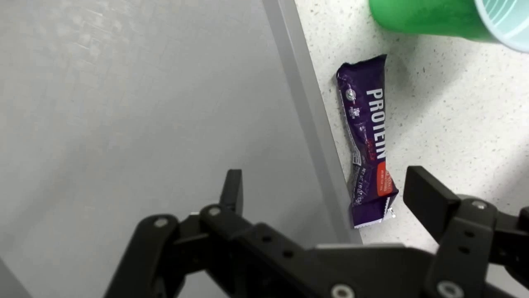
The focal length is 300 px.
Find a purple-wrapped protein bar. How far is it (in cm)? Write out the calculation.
Location: (368, 142)
Edges: (360, 61), (374, 223)
Size in pixels = sqrt((374 - 360)^2 + (223 - 61)^2) = 163 px
Actual size ≈ 14.6 cm
Depth = focal length * actual size / size in pixels = 300 * 14.6 / 163 = 26.9 cm
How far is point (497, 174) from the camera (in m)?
0.33
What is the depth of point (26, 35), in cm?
20.3
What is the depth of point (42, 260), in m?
0.25
